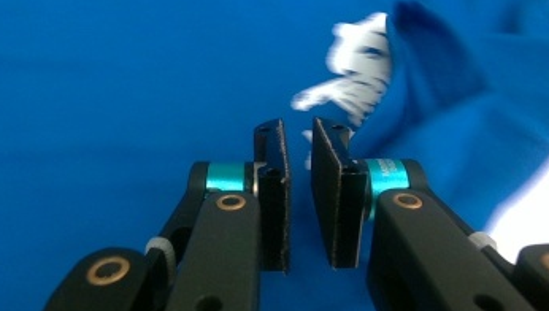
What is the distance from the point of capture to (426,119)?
150 millimetres

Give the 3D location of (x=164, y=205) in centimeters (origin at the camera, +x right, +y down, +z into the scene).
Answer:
(-4.2, 1.9, 13.1)

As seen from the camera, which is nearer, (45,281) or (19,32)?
(45,281)

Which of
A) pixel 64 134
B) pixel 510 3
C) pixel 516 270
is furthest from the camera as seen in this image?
pixel 510 3

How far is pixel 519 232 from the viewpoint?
5.57 inches

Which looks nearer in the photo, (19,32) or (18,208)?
(18,208)

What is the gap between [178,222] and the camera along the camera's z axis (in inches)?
2.94

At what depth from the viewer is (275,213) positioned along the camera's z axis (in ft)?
0.281

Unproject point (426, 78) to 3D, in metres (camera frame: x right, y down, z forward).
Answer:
(0.070, -0.036, 0.161)

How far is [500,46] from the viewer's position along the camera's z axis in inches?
6.60

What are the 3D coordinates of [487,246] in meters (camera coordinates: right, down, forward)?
(0.041, 0.017, 0.067)

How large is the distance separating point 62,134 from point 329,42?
12.5 cm

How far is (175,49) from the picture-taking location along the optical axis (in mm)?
158

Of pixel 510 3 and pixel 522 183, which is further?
pixel 510 3

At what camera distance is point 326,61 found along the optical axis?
6.34 inches

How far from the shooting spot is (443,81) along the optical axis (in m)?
0.160

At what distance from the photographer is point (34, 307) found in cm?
11.4

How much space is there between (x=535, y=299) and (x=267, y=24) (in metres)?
0.147

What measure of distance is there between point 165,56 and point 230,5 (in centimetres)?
4.3

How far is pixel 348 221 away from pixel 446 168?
0.213 ft

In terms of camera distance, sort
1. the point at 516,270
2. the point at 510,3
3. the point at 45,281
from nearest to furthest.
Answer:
the point at 516,270
the point at 45,281
the point at 510,3

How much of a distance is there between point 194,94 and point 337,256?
9.4 cm

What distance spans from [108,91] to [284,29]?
0.283 ft
